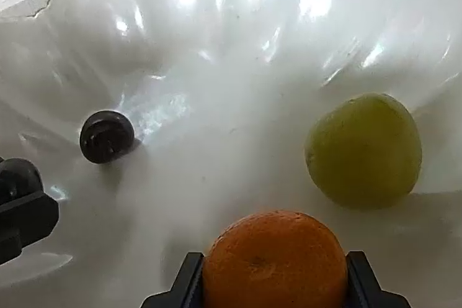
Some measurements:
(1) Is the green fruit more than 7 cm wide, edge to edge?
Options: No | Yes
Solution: No
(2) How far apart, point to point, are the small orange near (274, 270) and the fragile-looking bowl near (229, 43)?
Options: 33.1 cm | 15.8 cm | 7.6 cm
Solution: 15.8 cm
